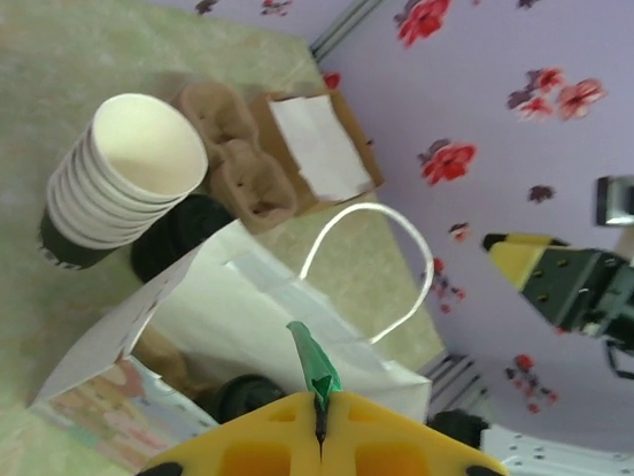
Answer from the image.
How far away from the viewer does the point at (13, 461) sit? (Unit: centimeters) ~38.0 centimeters
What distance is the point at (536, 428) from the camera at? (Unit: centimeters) ~85.6 centimeters
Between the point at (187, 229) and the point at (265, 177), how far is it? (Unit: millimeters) ~205 millimeters
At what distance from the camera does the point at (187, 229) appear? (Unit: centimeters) ~45.8 centimeters
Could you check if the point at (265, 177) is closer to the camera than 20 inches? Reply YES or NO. NO
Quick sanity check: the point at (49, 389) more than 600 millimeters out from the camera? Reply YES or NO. NO
